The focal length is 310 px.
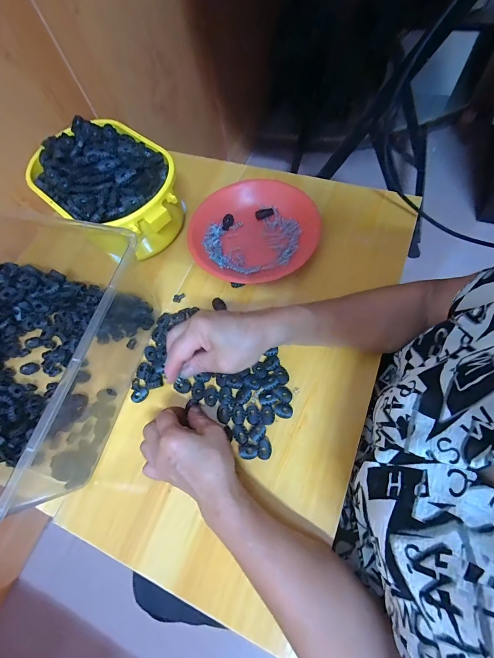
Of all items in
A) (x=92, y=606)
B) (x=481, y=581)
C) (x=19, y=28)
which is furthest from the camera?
(x=92, y=606)

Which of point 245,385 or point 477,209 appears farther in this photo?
point 477,209

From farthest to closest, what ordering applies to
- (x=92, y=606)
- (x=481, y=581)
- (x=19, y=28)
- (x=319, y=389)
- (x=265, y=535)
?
(x=92, y=606)
(x=19, y=28)
(x=319, y=389)
(x=265, y=535)
(x=481, y=581)

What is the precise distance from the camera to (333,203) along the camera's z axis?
470mm

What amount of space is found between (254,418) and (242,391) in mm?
36

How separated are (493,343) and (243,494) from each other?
0.811 feet

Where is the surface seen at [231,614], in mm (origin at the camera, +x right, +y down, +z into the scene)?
(-15, 285, 308)

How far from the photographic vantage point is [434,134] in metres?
1.203

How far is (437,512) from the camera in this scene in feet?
0.671

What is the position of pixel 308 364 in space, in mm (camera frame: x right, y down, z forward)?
(78, 44, 390)

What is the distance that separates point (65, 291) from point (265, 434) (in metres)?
0.357

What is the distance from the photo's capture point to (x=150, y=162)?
416 mm

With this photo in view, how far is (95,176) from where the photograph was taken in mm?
407

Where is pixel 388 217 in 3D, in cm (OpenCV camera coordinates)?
(21.4, -16.9, 46.8)

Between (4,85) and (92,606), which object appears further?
(92,606)

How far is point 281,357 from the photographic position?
0.396 m

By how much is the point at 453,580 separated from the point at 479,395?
0.360ft

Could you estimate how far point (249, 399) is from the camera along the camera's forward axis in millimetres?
383

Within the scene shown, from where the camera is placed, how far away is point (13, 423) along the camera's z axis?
0.389m

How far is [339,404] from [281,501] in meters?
0.131

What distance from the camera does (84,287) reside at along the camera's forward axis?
0.457 meters

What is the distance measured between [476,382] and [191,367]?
9.50 inches

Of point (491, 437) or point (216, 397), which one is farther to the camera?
point (216, 397)
